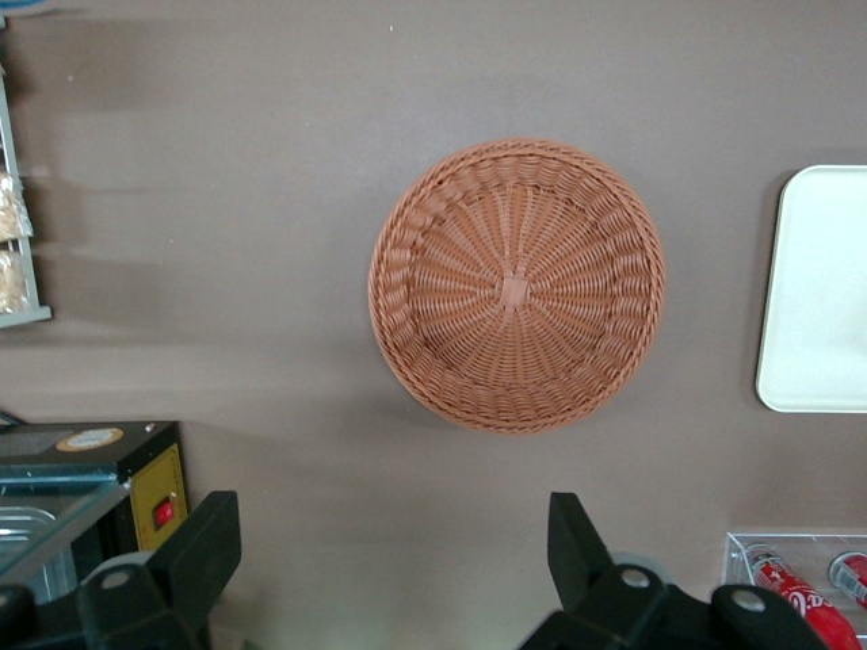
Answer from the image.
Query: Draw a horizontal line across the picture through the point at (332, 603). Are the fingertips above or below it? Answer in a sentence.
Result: In the picture, the fingertips are above the point at (332, 603).
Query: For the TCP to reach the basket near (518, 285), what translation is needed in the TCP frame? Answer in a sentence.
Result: In the tool frame, the basket near (518, 285) is offset from the fingertips by 10.1 centimetres to the right, 3.5 centimetres up and 40.8 centimetres forward.
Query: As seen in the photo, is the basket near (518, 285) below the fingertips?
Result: No.
